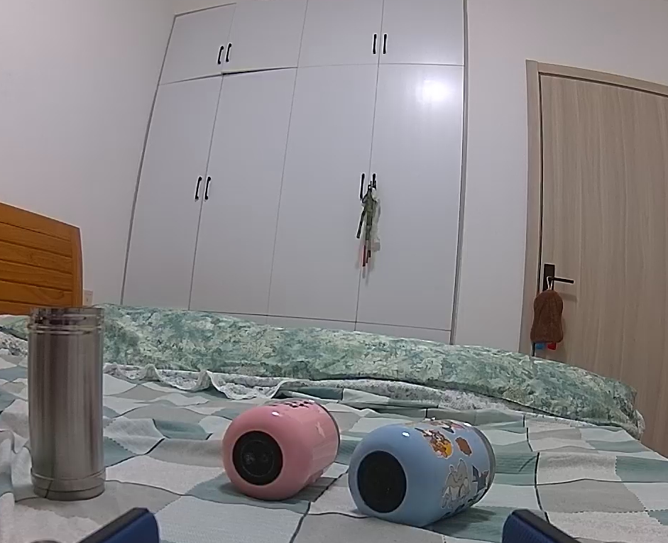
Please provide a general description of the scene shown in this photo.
The photo shows a bedroom viewed from just above a bed, on which several drinkware-like containers rest on patterned fabric. Behind the bed stand tall white built-in cupboards with dark handles, and a light wooden door is visible on the right. Parts of what appears to be a gripper can be seen along the bottom edge.

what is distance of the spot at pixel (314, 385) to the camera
The range from the camera to the spot at pixel (314, 385) is 1.12 meters.

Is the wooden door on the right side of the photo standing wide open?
No, the door appears to be closed.

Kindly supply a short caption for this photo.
Containers resting on a bed

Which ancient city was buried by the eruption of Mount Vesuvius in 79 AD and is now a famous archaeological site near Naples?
Pompeii

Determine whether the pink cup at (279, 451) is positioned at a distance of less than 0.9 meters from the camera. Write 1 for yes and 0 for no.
1

